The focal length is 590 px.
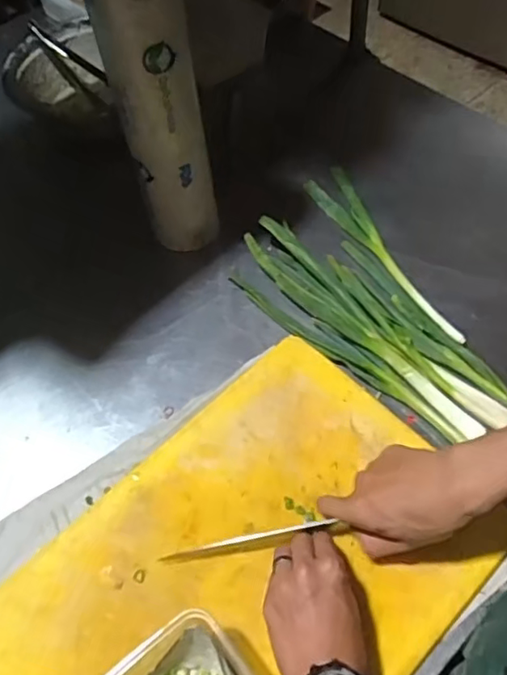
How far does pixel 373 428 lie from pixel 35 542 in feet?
1.149

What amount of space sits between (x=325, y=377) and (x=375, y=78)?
0.487 meters

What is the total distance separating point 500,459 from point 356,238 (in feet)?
1.201

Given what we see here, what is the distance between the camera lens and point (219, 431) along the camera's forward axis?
0.611 metres

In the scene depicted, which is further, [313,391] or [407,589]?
[313,391]

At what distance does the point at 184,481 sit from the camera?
0.589m

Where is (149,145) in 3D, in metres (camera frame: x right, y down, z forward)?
(-0.111, -0.205, 0.616)

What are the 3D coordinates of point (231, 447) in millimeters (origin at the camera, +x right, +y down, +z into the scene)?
(-22, 111, 602)

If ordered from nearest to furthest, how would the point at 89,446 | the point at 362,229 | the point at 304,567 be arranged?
the point at 304,567, the point at 89,446, the point at 362,229

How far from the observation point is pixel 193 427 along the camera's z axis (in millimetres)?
618

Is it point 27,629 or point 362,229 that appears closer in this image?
point 27,629

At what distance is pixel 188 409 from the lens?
633mm

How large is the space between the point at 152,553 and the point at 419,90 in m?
0.721

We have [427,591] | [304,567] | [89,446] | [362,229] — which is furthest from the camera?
[362,229]

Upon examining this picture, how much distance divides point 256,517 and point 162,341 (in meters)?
0.233

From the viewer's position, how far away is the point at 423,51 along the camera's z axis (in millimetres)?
2070

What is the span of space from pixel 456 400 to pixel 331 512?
185 millimetres

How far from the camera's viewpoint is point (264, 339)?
674mm

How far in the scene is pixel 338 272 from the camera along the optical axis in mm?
692

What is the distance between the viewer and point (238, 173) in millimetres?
782

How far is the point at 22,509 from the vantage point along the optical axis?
596 mm

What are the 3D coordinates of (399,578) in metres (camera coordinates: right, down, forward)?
(0.129, 0.213, 0.535)

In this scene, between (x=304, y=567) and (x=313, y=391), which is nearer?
(x=304, y=567)
